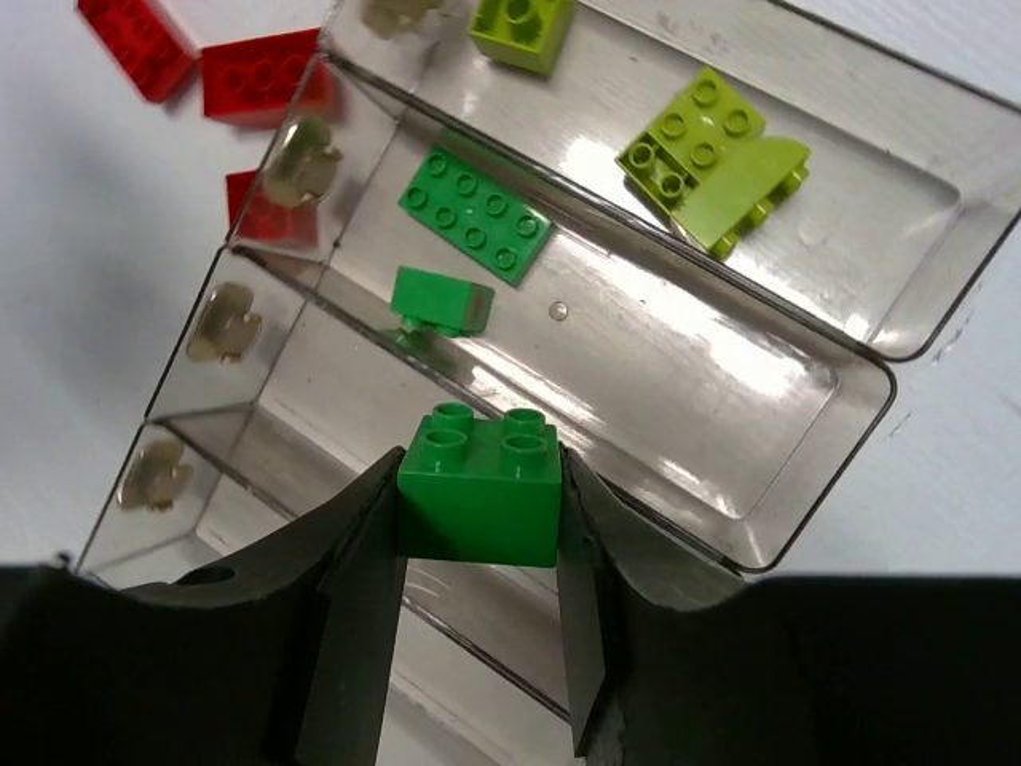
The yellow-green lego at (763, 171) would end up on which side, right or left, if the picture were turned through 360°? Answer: right
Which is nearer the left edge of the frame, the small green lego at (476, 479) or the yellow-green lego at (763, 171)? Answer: the small green lego
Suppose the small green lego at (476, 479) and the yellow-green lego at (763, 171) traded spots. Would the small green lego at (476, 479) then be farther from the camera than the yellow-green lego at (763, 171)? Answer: yes
